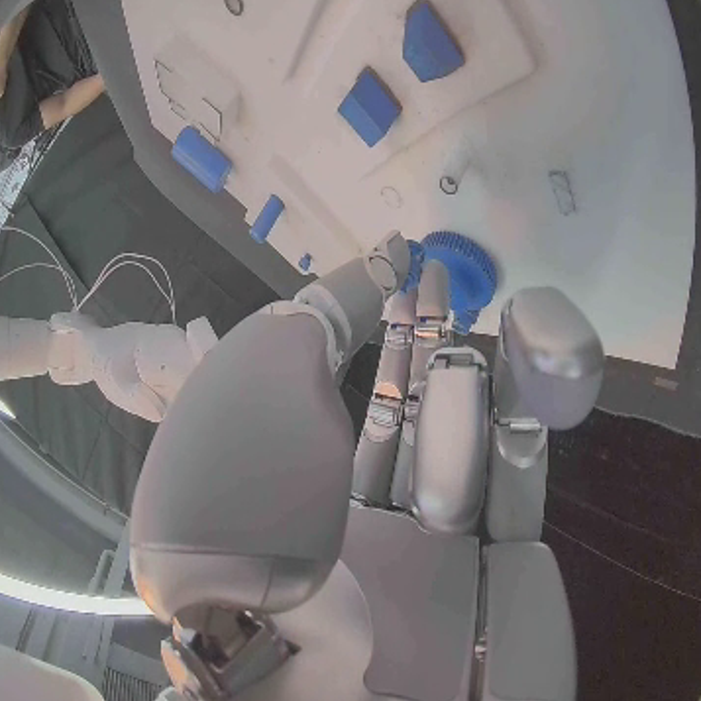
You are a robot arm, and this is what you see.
The picture puts the point at column 434, row 163 at a depth of 12.3cm.
The distance from the camera to the point at column 215, row 313 is 109.4cm.
Weighing the point at column 189, row 161 against the point at column 158, row 299 for camera distance, the nearer is the point at column 189, row 161.
The segment joining the point at column 332, row 53 and the point at column 215, row 313 has a length of 116.4cm.
Measured from the camera, the point at column 332, row 53 is 9.4cm away.
